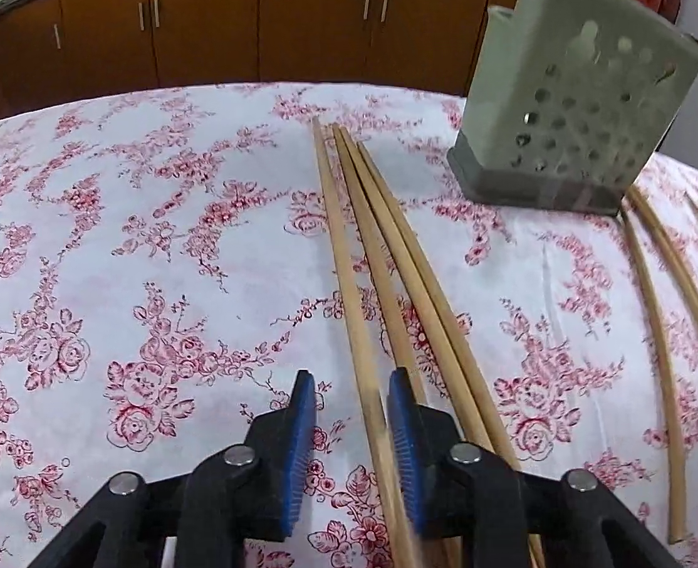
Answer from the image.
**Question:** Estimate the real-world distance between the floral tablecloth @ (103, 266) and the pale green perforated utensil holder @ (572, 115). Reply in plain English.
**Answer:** The distance separating the floral tablecloth @ (103, 266) and the pale green perforated utensil holder @ (572, 115) is roughly 25.4 centimetres.

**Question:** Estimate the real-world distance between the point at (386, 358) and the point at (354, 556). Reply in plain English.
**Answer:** The distance separating the point at (386, 358) and the point at (354, 556) is roughly 7.5 centimetres.

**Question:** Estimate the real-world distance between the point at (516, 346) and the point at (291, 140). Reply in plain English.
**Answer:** The distance separating the point at (516, 346) and the point at (291, 140) is roughly 18.2 centimetres.

